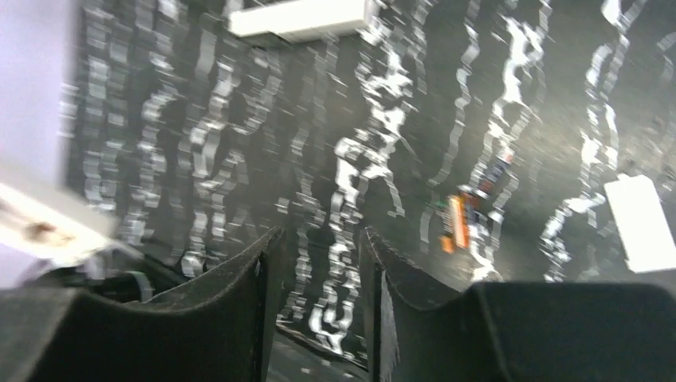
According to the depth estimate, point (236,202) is 0.42 m from the camera.
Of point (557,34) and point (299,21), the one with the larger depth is point (299,21).
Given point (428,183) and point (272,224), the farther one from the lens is point (272,224).
